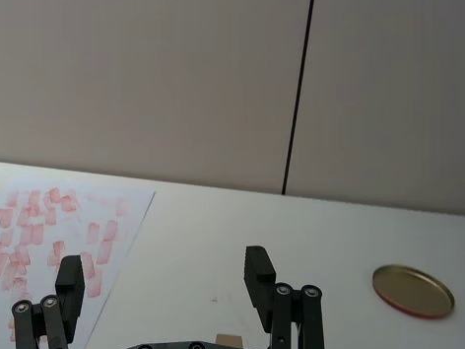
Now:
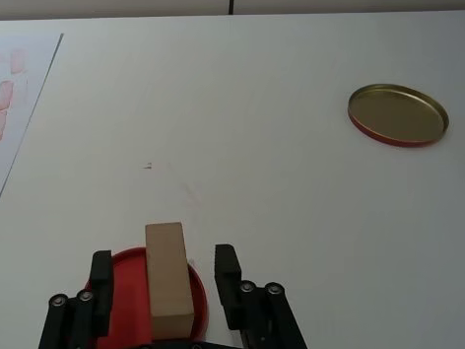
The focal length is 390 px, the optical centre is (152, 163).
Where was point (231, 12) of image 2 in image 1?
[283, 192]
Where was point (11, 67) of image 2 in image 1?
[116, 210]
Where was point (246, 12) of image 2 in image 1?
[296, 194]
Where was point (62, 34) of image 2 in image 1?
[155, 191]
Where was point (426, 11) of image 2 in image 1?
[441, 213]
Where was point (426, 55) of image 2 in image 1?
[439, 248]
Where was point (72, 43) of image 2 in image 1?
[161, 200]
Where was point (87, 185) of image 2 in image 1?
[168, 306]
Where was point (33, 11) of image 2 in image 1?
[134, 172]
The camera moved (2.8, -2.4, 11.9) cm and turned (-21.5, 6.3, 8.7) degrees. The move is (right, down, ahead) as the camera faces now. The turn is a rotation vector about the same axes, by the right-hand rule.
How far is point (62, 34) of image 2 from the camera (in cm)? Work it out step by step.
In image 1: (155, 191)
Lens distortion: small
Without the rotation = (155, 191) rotated by (21.5, -6.3, -8.7) degrees = (104, 44)
Shift in x = 104 - 62 = 42 px
Pixels from centre = 104 - 152 = -48 px
Depth = (focal length * move right - pixels from centre * move ahead) / shift = (390 * 2.8 - (-48) * 11.9) / 42 = (1092 - (-571.2)) / 42 = 1663.2 / 42 = 39.6 cm
